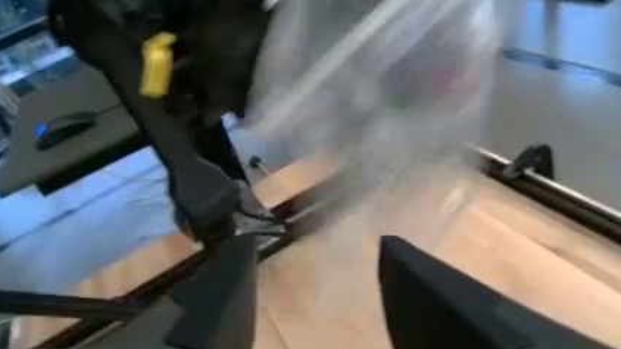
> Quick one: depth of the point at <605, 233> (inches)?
21.7 in
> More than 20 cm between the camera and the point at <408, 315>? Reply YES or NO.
NO
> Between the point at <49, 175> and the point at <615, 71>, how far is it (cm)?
237.3 cm
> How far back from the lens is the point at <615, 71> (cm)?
223.9 cm
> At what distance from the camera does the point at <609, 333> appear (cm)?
46.9 cm
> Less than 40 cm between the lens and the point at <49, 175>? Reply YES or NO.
NO
